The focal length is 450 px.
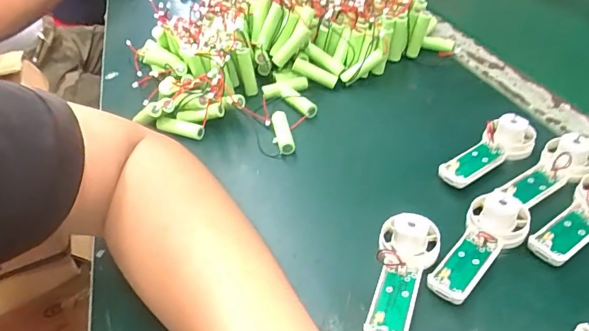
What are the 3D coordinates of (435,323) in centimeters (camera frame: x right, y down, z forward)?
(8.6, 9.6, 27.5)

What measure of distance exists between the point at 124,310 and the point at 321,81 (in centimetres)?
29.7

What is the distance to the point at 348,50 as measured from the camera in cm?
48.8

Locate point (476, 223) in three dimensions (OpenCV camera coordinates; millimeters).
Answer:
(125, 40, 311)

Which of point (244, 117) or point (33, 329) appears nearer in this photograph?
point (244, 117)

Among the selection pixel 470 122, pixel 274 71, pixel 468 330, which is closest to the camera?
pixel 468 330

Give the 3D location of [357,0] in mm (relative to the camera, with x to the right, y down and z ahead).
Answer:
(69, -182, 500)

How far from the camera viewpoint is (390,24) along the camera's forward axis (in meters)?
0.495

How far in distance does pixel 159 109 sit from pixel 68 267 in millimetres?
244

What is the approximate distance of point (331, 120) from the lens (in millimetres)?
460

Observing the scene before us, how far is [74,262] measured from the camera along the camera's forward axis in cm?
53.4

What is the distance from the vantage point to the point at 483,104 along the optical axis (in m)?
0.457

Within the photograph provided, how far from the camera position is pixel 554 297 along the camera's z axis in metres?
0.283

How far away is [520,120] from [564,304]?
158mm

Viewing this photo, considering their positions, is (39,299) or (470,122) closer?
(470,122)

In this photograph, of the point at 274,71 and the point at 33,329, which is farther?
the point at 33,329

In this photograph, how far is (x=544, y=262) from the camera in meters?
0.300

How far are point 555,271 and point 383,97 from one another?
0.825ft

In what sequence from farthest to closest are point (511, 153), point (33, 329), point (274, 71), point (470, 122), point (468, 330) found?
1. point (33, 329)
2. point (274, 71)
3. point (470, 122)
4. point (511, 153)
5. point (468, 330)

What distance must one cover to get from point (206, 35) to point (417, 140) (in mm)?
261

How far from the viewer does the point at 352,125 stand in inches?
17.94

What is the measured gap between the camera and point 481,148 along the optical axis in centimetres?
37.5

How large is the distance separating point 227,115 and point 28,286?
31.1 centimetres
